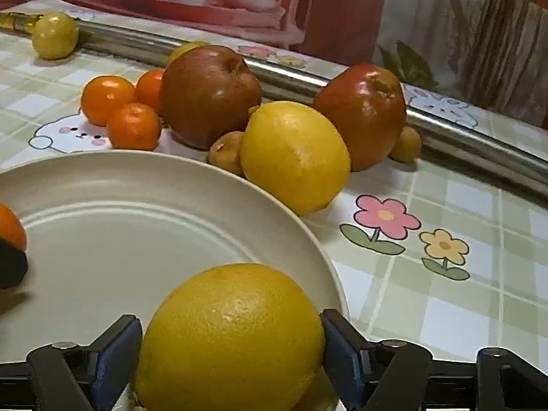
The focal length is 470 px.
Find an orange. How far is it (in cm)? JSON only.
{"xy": [107, 92], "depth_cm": 31.8}
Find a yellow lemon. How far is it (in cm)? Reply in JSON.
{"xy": [55, 33], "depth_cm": 42.0}
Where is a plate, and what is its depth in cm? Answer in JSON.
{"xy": [121, 226], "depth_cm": 24.3}
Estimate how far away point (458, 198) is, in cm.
30.4
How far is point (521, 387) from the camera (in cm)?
7.5
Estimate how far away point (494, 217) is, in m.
0.292
